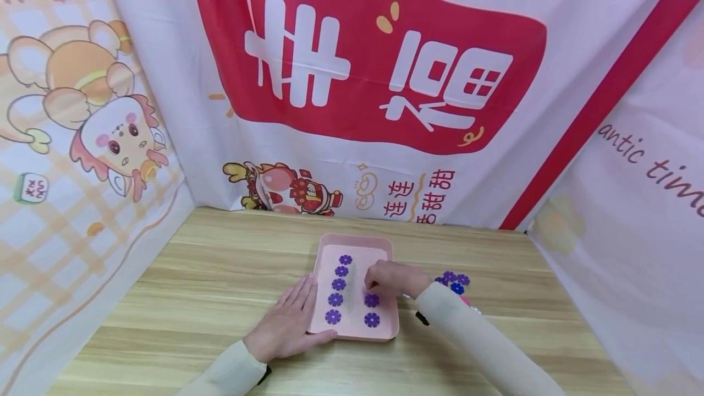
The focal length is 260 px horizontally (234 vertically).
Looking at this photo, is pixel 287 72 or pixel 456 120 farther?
pixel 456 120

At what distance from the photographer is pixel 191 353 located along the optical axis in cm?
48.6

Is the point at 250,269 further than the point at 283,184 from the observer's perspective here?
No

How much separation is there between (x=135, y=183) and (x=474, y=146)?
73.3 centimetres

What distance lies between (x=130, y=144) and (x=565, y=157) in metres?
0.953

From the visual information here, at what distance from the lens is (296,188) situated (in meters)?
0.749

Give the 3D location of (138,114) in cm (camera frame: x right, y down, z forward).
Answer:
(-42.7, -17.9, 51.6)

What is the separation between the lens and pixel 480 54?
495mm

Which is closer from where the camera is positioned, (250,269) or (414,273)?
(414,273)

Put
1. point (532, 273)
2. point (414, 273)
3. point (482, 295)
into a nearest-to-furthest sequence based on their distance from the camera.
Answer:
point (414, 273) < point (482, 295) < point (532, 273)

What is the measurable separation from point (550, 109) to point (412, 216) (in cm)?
44.3

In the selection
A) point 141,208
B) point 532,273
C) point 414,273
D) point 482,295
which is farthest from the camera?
point 532,273

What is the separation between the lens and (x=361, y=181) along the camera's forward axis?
717 millimetres

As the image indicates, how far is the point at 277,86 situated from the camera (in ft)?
1.780

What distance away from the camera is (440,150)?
2.177ft

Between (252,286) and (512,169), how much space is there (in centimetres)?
72.5

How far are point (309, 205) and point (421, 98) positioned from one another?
0.447m

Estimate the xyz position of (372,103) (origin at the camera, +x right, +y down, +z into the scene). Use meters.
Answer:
(0.033, -0.229, 0.576)

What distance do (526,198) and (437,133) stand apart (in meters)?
0.362

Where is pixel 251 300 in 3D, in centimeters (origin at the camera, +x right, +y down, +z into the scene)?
(-23.0, 25.0, 57.6)

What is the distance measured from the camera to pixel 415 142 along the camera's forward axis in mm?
649

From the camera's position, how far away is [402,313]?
0.572 metres

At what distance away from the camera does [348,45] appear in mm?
494
